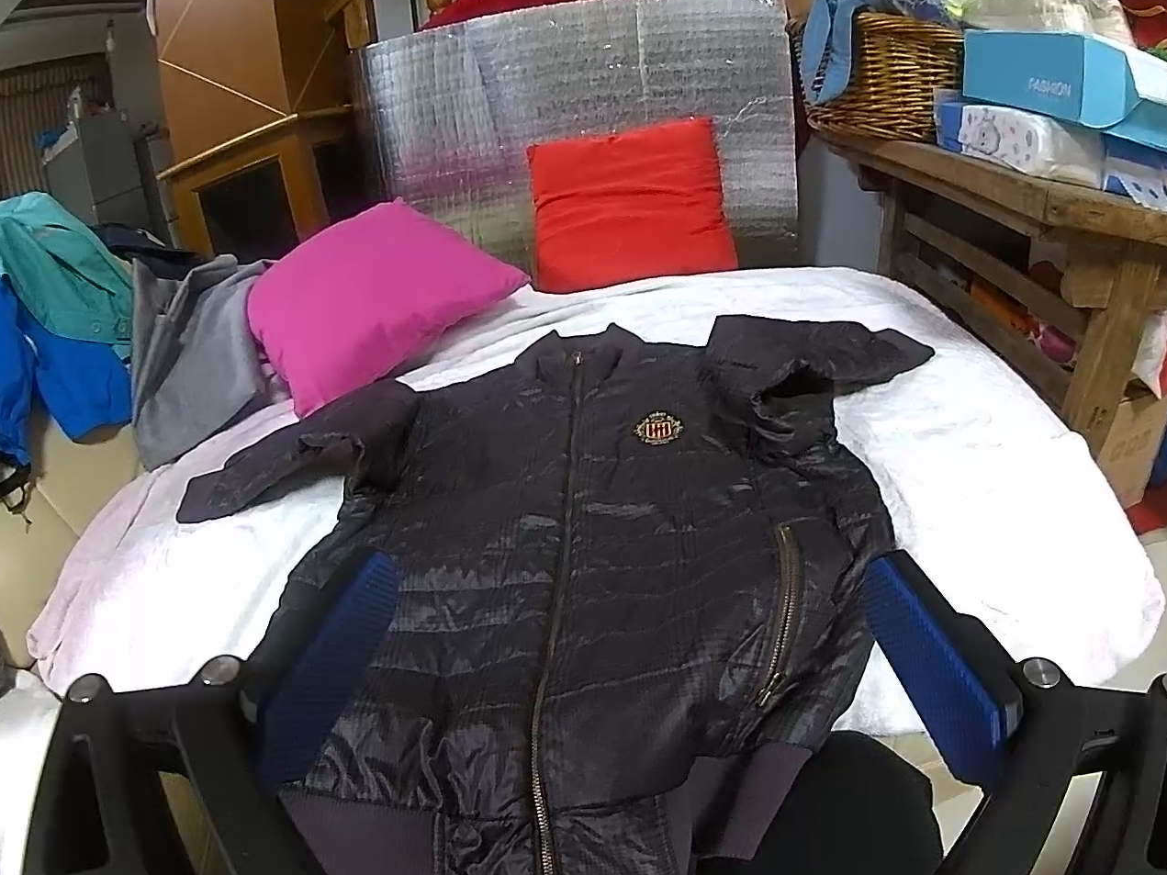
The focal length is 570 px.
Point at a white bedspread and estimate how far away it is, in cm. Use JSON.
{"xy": [1000, 501], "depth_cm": 43.4}
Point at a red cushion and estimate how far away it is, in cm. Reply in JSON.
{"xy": [622, 207], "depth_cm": 109.8}
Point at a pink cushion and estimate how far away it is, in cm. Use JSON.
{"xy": [373, 290], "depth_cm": 77.1}
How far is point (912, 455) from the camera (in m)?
0.514
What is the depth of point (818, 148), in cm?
116.2
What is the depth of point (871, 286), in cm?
89.7
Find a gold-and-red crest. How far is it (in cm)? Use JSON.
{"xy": [658, 427], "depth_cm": 57.3}
